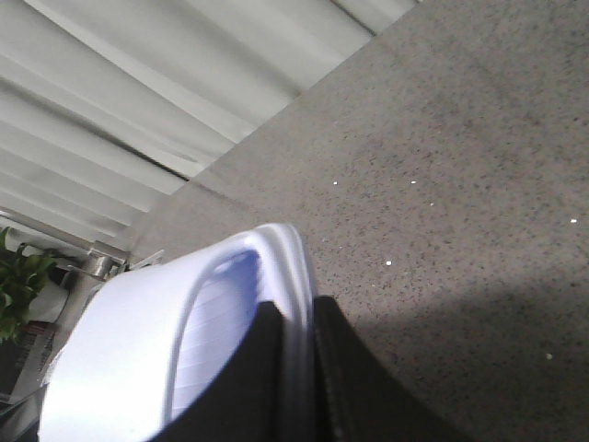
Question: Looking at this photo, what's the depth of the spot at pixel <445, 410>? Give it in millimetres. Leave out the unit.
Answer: 287

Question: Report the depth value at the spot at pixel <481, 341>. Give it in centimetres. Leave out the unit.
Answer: 28.9

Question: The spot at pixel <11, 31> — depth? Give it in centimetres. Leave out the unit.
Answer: 70.5

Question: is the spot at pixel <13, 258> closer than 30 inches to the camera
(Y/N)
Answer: N.

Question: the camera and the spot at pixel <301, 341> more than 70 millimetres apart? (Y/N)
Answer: Y.

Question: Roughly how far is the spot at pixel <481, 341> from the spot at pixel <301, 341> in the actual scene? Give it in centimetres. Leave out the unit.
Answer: 23.0

